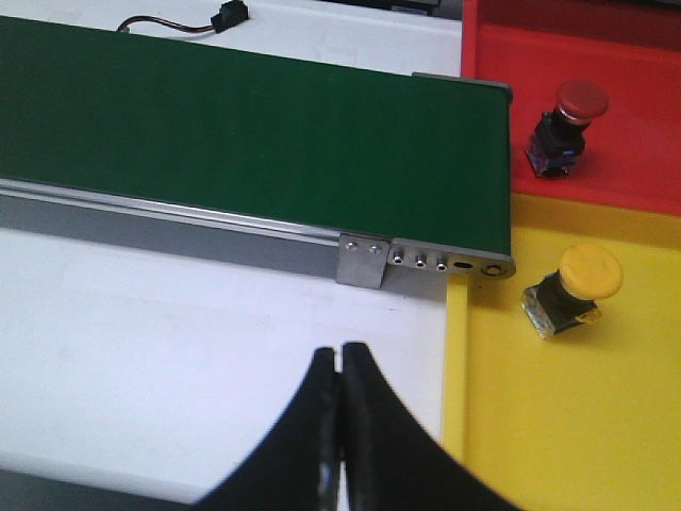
[INFO] larger camera distance the yellow tray at pixel (566, 421) or the red tray at pixel (533, 45): The red tray
